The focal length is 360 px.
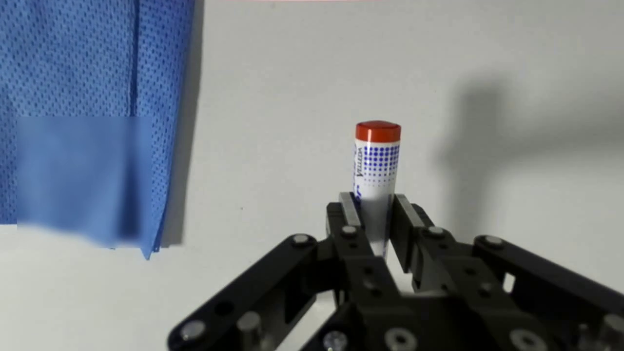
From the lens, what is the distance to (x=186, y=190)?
0.23 m

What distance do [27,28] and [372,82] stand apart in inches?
7.38

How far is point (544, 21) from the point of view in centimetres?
19.7

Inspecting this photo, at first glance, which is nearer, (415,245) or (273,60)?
(415,245)

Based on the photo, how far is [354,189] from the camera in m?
0.17

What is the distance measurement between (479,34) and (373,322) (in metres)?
0.18

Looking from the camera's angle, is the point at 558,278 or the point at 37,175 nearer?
the point at 558,278

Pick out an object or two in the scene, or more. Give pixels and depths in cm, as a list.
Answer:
- marker [376, 181]: 15.7 cm
- blue cloth [92, 98]: 20.6 cm

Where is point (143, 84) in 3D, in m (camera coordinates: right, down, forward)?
(-0.097, -0.053, 0.204)

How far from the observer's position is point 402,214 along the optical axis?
0.496 ft

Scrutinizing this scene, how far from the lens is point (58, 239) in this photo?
0.824 ft

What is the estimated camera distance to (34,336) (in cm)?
28.2

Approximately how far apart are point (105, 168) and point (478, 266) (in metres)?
0.22

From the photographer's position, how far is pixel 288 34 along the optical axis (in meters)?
0.20

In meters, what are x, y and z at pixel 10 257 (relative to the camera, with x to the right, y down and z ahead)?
(-0.217, 0.057, 0.256)

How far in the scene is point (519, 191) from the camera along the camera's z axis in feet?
0.78

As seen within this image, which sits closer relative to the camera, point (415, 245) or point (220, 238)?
point (415, 245)

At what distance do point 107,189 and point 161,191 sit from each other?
35 mm
